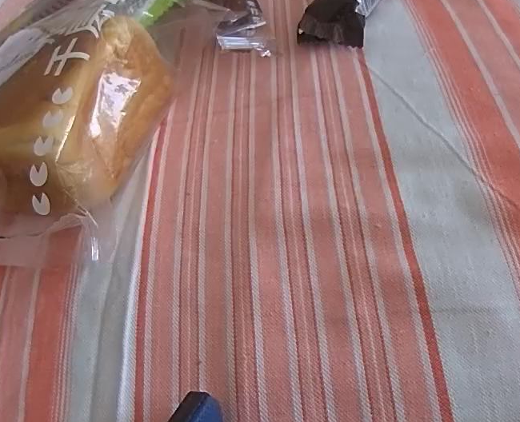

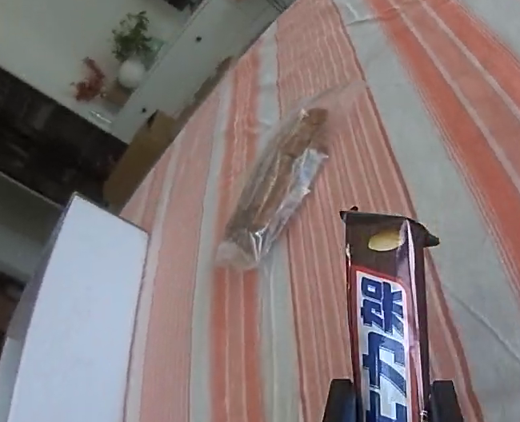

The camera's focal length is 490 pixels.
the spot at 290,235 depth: 29 cm
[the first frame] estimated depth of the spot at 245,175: 17 cm
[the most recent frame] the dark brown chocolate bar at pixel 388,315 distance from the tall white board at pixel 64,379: 36 cm
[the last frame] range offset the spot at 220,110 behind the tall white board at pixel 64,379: 18 cm
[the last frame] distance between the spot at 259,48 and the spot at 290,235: 36 cm
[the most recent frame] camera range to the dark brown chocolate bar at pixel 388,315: 12 cm
